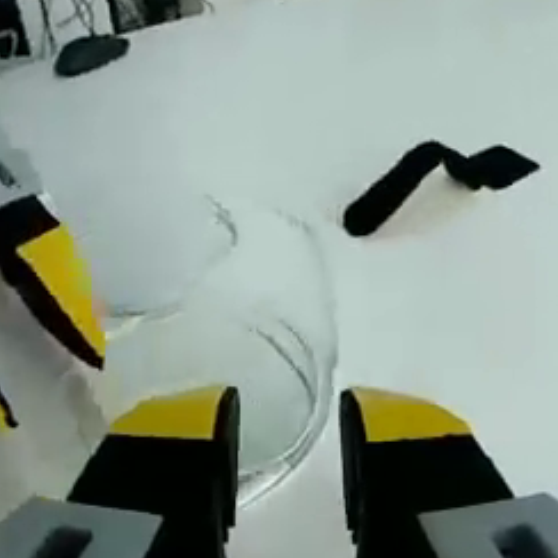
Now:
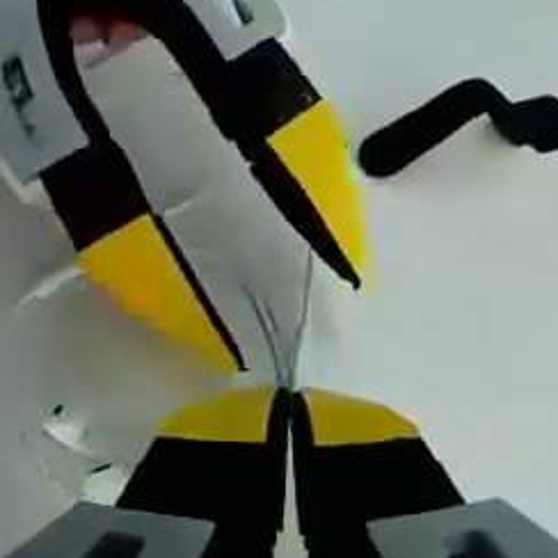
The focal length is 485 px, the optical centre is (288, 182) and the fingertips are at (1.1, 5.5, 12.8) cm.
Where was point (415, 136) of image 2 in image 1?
[385, 197]
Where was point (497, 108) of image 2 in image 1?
[452, 162]
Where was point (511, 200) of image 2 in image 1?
[479, 232]
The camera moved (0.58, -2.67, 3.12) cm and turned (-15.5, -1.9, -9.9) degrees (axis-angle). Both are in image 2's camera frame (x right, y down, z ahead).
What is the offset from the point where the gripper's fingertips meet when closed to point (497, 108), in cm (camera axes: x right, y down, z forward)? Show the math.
Same point in image 1: (452, 162)
Lens distortion: too large to triangulate
Estimated depth ≈ 22.0 cm
Right of the camera ≈ 10.2 cm
Down from the camera ≈ -3.6 cm
From the fingertips = (right, down, depth) - fingertips = (10.2, -3.6, 22.0) - (1.1, 5.5, 12.8) = (9.1, -9.1, 9.2) cm
Between the fingers? no
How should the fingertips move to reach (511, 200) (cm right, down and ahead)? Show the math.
Same point in image 1: (479, 232)
Lens distortion: too large to triangulate
Estimated depth ≈ 19.3 cm
Right of the camera ≈ 9.6 cm
Down from the camera ≈ 0.8 cm
From the fingertips = (right, down, depth) - fingertips = (9.6, 0.8, 19.3) - (1.1, 5.5, 12.8) = (8.5, -4.7, 6.5) cm
Between the fingers? no
